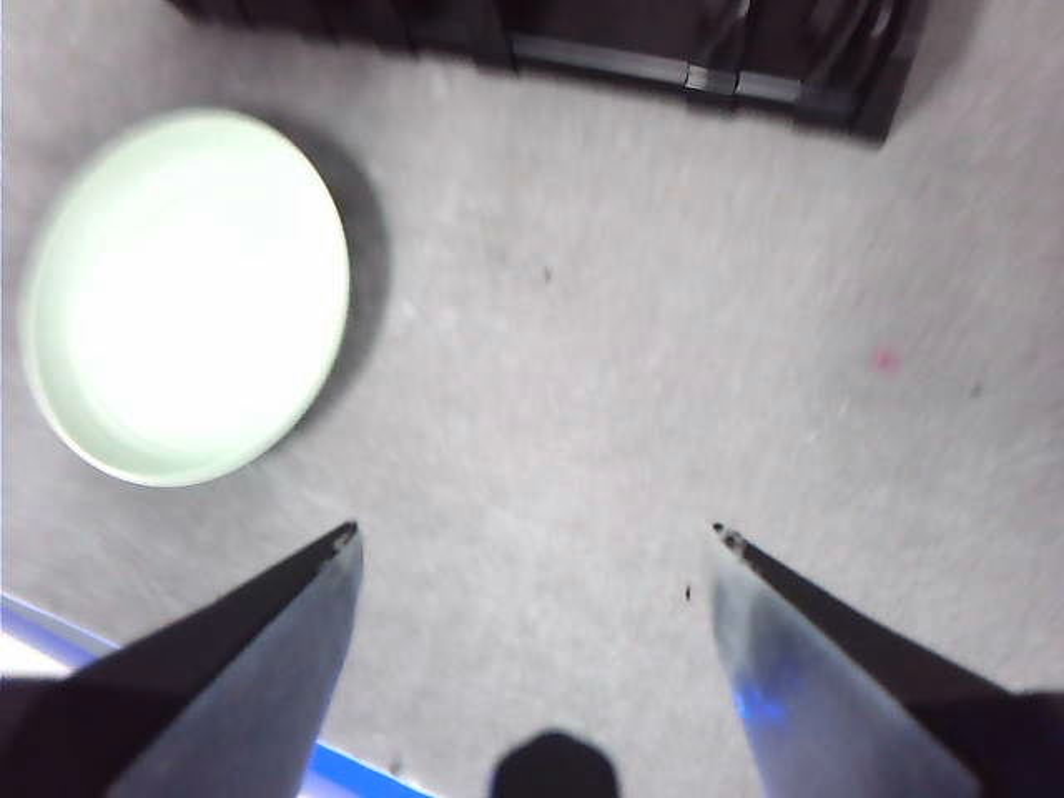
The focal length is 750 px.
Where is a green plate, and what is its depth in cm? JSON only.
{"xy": [185, 291], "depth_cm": 42.1}
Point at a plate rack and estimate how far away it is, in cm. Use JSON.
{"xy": [699, 57], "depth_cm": 34.9}
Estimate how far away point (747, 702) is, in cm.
11.3
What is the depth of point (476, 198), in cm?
38.5
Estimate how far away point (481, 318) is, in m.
0.376
